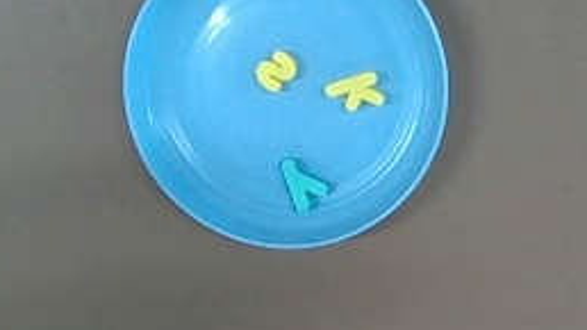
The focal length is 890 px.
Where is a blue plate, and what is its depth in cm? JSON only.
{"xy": [299, 167], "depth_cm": 55.7}
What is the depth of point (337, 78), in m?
0.551
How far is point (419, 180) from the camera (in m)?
0.538
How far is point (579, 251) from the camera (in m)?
0.565
